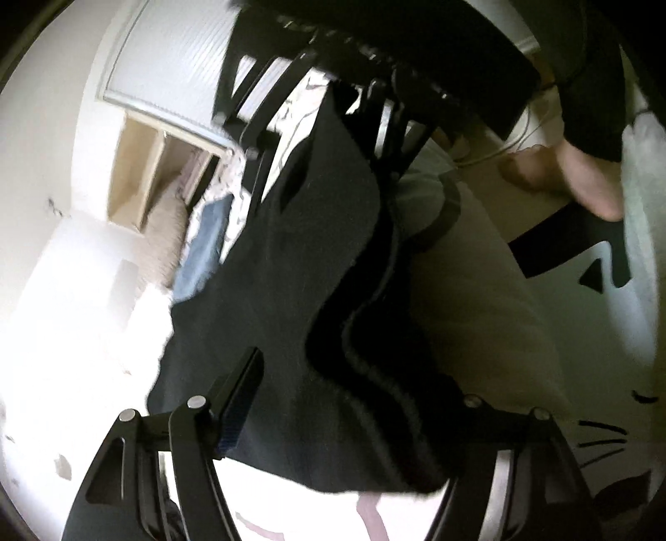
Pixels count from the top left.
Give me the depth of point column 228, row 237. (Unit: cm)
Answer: ~42.9cm
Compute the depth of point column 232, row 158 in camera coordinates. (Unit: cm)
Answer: ~91.0cm
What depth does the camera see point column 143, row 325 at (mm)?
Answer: ~685mm
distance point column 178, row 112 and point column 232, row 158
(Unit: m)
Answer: ~0.400m
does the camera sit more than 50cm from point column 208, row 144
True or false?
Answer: true
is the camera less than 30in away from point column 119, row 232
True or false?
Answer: false
